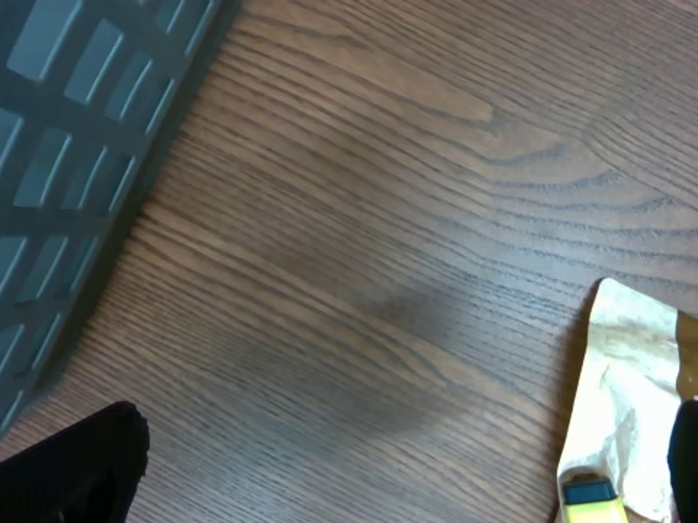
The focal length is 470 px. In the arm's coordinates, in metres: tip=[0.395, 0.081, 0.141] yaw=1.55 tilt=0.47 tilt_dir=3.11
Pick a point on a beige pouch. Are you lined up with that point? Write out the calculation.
Beige pouch: at (663, 361)
Where the gripper would land: (395, 333)
Error right in the image: about 0.129 m
Error up in the image: about -0.011 m
Image right, in the arm's axes = (cos(yaw), sin(yaw)) = (cos(1.55), sin(1.55)) = (0.021, 1.000)
Image up, in the arm's axes = (-sin(yaw), cos(yaw)) = (-1.000, 0.021)
Move = error right * image right + error up * image up = 0.129 * (0.021, 1.000) + (-0.011) * (-1.000, 0.021) = (0.014, 0.129) m
Target = tip + move = (0.395, 0.081) + (0.014, 0.129) = (0.409, 0.210) m
Distance to move = sqrt(0.014^2 + 0.129^2) = 0.130 m
Lined up (within 0.02 m)? 0.130 >= 0.02, so no
